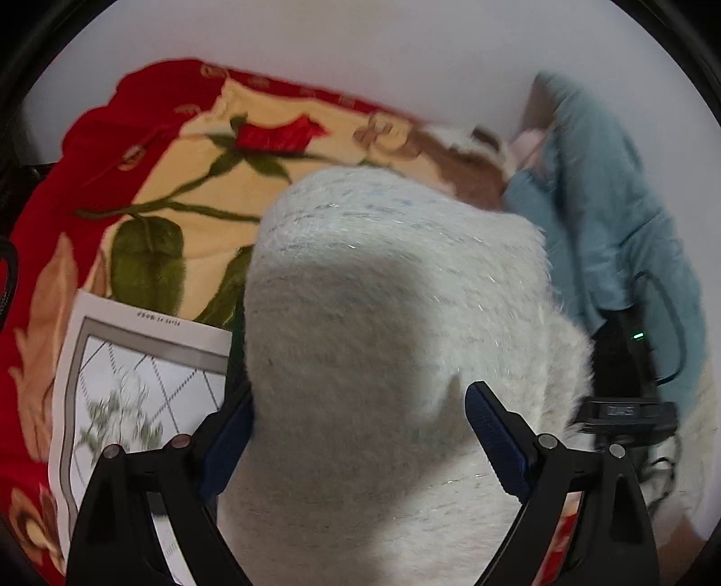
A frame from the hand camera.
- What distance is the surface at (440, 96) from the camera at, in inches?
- It's 22.5 in away.
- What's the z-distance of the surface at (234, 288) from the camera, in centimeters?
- Somewhere near 29.4 cm.
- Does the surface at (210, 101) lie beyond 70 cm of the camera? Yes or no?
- No.
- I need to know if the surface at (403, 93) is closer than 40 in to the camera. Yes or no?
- Yes.
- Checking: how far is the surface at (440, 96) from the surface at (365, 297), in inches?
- Looks like 29.6 in.
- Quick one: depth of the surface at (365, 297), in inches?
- It's 4.2 in away.
